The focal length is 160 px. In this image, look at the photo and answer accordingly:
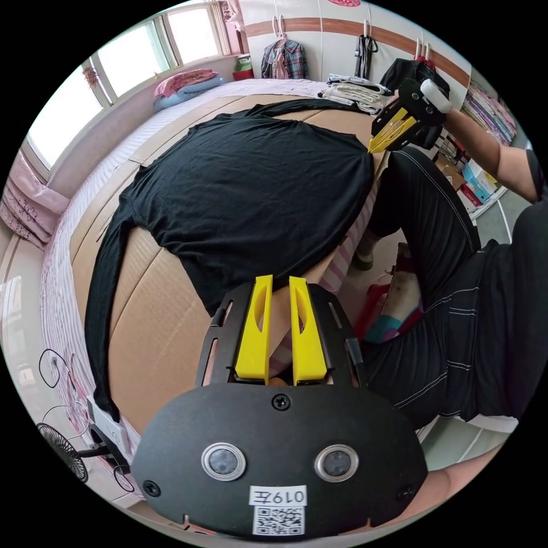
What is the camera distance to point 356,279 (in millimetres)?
1094

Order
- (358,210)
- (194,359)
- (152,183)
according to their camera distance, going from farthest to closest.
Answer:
1. (152,183)
2. (358,210)
3. (194,359)

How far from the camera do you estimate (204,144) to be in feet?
1.46

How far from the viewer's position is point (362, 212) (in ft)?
1.27

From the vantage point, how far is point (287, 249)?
0.957ft

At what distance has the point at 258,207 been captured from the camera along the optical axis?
12.88 inches

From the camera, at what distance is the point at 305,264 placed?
0.930 ft

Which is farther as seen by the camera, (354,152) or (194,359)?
(354,152)

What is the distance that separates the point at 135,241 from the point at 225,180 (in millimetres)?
307

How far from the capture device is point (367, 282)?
107.9 cm

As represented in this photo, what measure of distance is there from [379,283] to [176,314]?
1210 millimetres

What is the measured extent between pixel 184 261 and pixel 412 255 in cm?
78.7

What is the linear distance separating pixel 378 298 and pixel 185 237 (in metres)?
1.09

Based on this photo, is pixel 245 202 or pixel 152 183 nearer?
pixel 245 202

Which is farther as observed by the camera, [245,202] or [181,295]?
[245,202]

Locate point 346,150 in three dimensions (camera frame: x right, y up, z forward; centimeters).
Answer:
(21.5, 38.4, 37.0)

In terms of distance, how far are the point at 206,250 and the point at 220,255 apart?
3.3 centimetres

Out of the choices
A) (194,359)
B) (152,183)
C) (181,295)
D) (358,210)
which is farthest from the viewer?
(152,183)

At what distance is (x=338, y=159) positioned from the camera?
0.36 meters

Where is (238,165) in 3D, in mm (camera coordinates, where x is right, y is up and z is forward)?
(-104, 310, 377)

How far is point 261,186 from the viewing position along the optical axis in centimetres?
34.7

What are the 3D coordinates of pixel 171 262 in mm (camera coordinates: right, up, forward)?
(-229, 32, 308)

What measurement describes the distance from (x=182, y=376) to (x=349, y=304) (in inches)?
42.15
